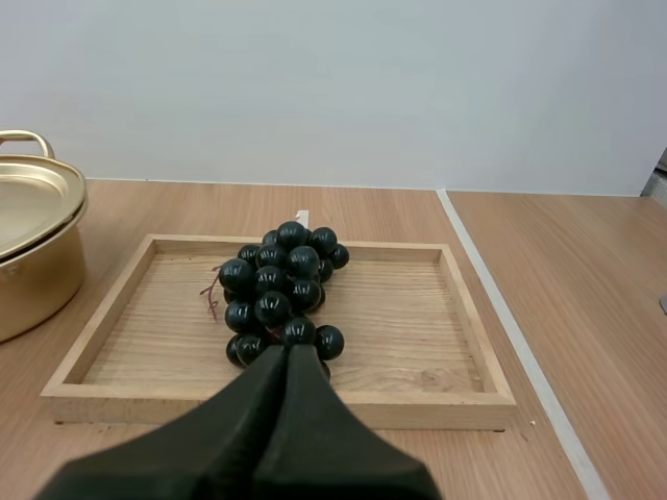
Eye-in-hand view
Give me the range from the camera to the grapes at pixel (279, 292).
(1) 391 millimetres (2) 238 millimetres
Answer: 2
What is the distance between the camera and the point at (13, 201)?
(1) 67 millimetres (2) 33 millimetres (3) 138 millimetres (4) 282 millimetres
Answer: 4
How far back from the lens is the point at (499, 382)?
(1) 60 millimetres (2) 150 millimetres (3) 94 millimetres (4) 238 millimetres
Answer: 4
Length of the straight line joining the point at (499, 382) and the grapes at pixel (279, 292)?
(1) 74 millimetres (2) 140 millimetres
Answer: 2
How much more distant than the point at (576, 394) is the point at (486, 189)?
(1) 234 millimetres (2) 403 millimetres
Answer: 1
